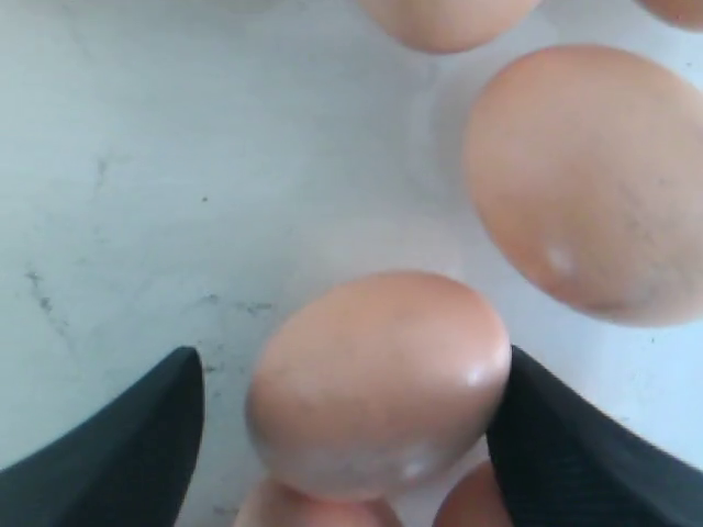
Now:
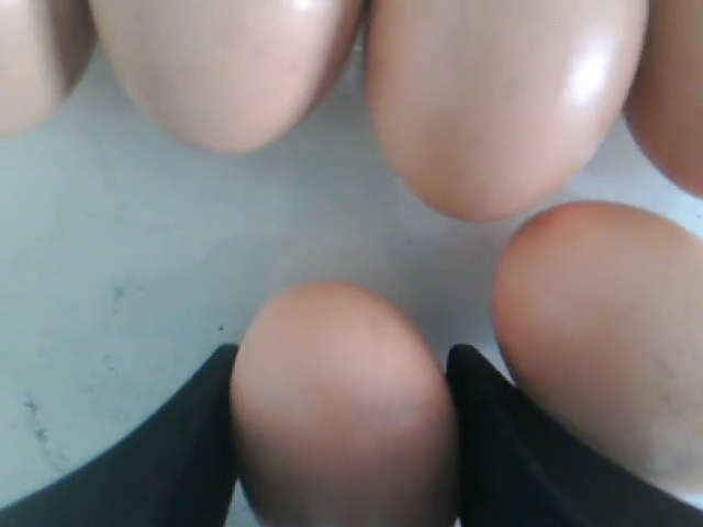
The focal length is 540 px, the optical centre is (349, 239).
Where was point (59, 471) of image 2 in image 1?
[65, 337]
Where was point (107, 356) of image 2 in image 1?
[97, 228]
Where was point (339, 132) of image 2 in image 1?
out of view
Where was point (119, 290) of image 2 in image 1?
[102, 163]
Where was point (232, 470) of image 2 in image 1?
on the gripper
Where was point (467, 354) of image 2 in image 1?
on the gripper
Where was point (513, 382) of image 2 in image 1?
on the gripper
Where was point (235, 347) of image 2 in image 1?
on the gripper
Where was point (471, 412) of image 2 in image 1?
on the gripper
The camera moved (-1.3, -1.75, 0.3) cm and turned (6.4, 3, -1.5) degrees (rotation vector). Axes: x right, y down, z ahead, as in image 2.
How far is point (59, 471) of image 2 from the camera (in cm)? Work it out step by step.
Match in image 1: (65, 337)
Lens distortion: small
Without the rotation = (65, 337) rotated by (-6.4, -3, 1.5) degrees = (16, 397)
Parallax in y = 397 - 471 = -74 px
Pixels from centre = 397 - 239 = 158 px
Depth = (focal length × move down - pixels from centre × move ahead) / parallax = (540 × (-1.75) - 158 × 0.3) / (-74) = (-945 - 47.4) / (-74) = -992.4 / (-74) = 13.4 cm
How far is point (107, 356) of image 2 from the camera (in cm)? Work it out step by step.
Match in image 1: (97, 228)
Lens distortion: small
Without the rotation = (97, 228) rotated by (-6.4, -3, 1.5) degrees = (60, 282)
Parallax in y = 282 - 356 = -74 px
Pixels from centre = 282 - 239 = 43 px
Depth = (focal length × move down - pixels from centre × move ahead) / parallax = (540 × (-1.75) - 43 × 0.3) / (-74) = (-945 - 12.9) / (-74) = -957.9 / (-74) = 12.9 cm
